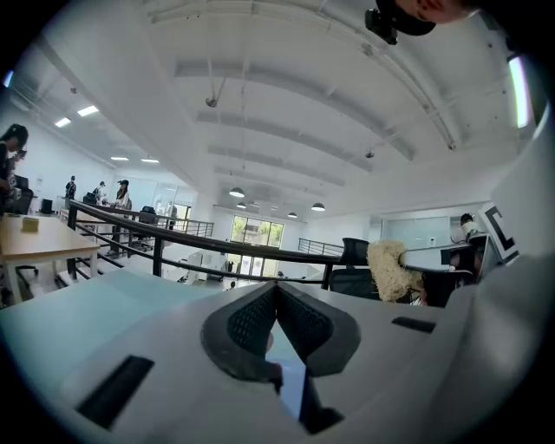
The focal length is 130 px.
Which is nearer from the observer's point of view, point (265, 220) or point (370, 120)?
point (370, 120)

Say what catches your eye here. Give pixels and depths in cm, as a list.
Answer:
- sponge [389, 270]: 15.1 cm

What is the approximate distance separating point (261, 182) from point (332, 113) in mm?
3912

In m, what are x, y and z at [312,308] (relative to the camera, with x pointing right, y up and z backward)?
(0.020, -0.050, -0.060)

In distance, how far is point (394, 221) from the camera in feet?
13.179

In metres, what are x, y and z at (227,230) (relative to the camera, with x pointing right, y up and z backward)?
(-2.589, -0.724, -6.634)

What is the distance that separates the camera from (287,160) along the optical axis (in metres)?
4.458

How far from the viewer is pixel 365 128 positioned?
2.173 m

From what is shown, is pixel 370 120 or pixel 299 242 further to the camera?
pixel 299 242

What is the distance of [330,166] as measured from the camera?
4.178 metres

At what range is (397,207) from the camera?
3.062 meters

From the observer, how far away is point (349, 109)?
1907 mm

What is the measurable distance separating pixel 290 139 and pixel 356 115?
1718mm

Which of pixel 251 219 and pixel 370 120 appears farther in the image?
pixel 251 219

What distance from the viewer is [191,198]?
4636 mm

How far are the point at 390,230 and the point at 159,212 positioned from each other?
887.1cm

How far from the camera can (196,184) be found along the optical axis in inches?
164.52

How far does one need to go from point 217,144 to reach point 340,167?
4.316m
